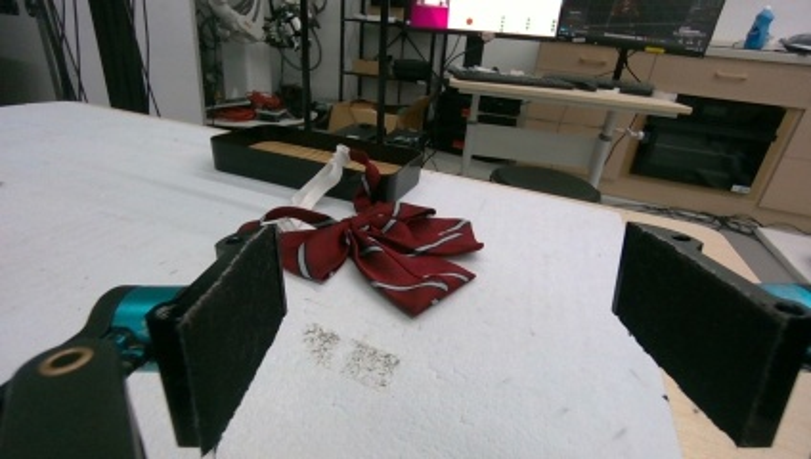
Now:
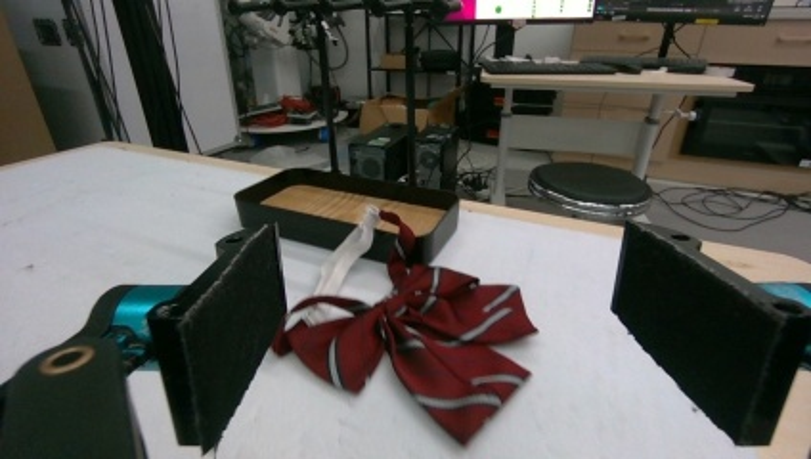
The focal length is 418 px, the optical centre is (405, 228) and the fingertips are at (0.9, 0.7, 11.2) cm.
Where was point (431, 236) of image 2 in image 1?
[395, 176]
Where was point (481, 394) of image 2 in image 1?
[431, 281]
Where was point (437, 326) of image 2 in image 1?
[396, 240]
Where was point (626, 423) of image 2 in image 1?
[551, 309]
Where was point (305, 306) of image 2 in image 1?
[276, 218]
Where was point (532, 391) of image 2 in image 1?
[475, 287]
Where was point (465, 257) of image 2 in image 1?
[424, 200]
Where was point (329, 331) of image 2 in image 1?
[299, 238]
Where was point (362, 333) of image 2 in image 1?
[329, 240]
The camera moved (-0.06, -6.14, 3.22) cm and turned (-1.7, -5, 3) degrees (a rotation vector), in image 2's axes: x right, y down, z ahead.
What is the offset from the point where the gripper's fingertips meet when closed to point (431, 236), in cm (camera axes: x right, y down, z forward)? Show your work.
Same point in image 1: (395, 176)
Lens distortion: small
With the camera's turn undone = (395, 176) rotated by (1.7, 5, -3) degrees = (428, 163)
Shift in y = 163 - 236 = -73 px
Pixels from centre = 163 - 228 = -65 px
Depth = (focal length × move down - pixels from centre × move ahead) / shift = (418 × (-6.14) - (-65) × 3.22) / (-73) = (-2566.52 - (-209.3)) / (-73) = -2357.22 / (-73) = 32.3 cm
Right of the camera = (x - centre x) × depth / focal length = (431 - 405) × 32.3 / 418 = 2.0 cm
Down from the camera = (y - centre y) × depth / focal length = (236 - 228) × 32.3 / 418 = 0.6 cm
From the fingertips = (right, down, depth) - fingertips = (2.0, 0.6, 32.3) - (0.9, 0.7, 11.2) = (1.1, -0.1, 21.1) cm
Is that point where the fingertips would close? no
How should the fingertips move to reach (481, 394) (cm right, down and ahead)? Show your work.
Same point in image 1: (431, 281)
Lens distortion: small
With the camera's turn undone = (431, 281) rotated by (1.7, 5, -3) degrees = (470, 266)
Shift in y = 266 - 394 = -128 px
Pixels from centre = 266 - 228 = 38 px
Depth = (focal length × move down - pixels from centre × move ahead) / shift = (418 × (-6.14) - 38 × 3.22) / (-128) = (-2566.52 - 122.36) / (-128) = -2688.88 / (-128) = 21.0 cm
Right of the camera = (x - centre x) × depth / focal length = (481 - 405) × 21.0 / 418 = 3.8 cm
Down from the camera = (y - centre y) × depth / focal length = (394 - 228) × 21.0 / 418 = 8.3 cm
From the fingertips = (right, down, depth) - fingertips = (3.8, 8.3, 21.0) - (0.9, 0.7, 11.2) = (2.9, 7.6, 9.8) cm
Is that point where the fingertips would close? no
